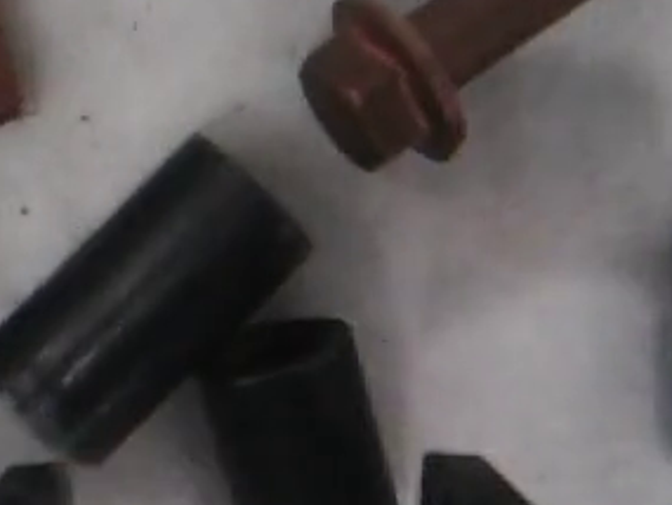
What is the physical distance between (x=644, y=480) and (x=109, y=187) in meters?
0.073

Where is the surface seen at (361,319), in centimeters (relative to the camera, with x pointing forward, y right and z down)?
(13.1, 0.3, 0.7)

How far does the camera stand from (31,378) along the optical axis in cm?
11.1

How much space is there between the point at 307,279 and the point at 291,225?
1.4 centimetres

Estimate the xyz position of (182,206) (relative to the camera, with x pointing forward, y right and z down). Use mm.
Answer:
(113, -15, -5)

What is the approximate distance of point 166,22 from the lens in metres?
0.119

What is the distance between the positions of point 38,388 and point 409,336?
43mm

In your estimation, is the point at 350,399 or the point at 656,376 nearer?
the point at 350,399

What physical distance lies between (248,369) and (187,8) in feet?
0.124

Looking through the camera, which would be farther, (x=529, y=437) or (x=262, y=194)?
(x=529, y=437)

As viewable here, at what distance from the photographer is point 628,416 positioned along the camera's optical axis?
141 millimetres

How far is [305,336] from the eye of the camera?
0.124 metres

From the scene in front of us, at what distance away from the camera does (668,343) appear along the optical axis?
0.141 meters

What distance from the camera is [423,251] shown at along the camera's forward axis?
0.430ft

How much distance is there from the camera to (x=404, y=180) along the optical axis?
0.129m

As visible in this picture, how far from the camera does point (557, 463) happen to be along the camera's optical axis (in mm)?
140

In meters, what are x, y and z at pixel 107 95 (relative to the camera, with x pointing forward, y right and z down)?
(0.119, -0.024, -0.016)

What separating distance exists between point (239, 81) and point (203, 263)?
0.022 metres

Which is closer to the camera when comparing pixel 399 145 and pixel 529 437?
pixel 399 145

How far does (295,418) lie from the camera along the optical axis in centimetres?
11.5

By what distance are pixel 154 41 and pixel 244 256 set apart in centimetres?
2.5
